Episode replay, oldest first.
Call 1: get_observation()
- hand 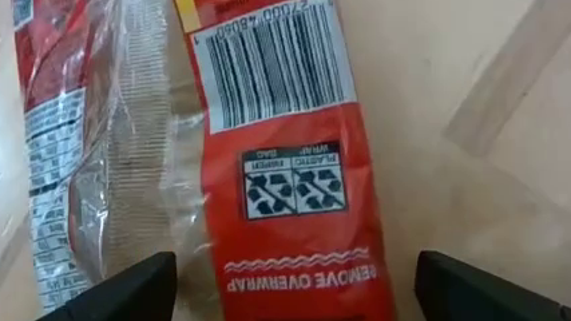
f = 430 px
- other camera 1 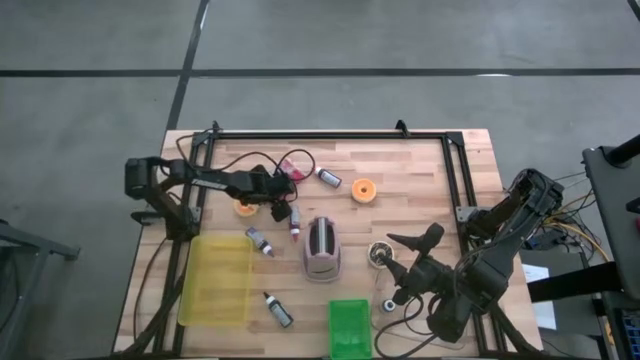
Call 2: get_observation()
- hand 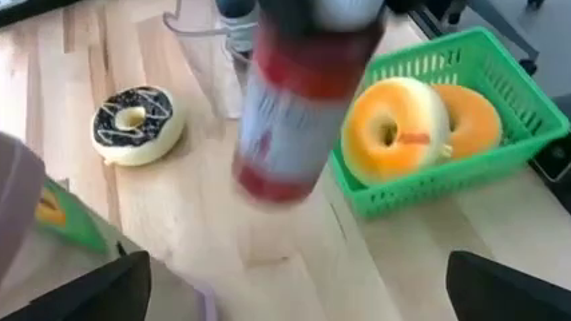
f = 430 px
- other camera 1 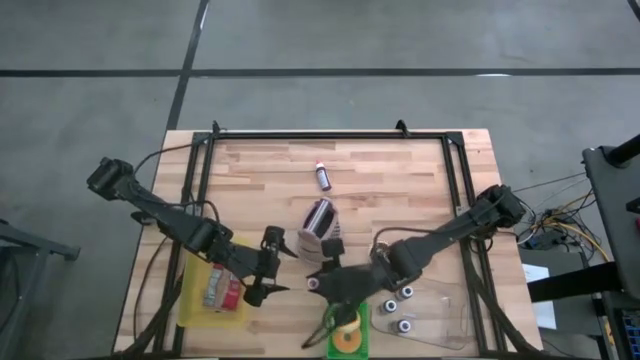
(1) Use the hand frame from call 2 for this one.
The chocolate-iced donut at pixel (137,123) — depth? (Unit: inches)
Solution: The camera is 14.9 inches from the chocolate-iced donut at pixel (137,123).
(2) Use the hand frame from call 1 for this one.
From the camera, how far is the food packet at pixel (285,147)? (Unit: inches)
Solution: The depth is 3.9 inches.
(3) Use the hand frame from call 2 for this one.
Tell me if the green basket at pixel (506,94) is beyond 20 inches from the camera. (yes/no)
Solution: No.
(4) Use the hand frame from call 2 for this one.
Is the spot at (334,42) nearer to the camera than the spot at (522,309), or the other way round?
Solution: The spot at (522,309) sits closer.
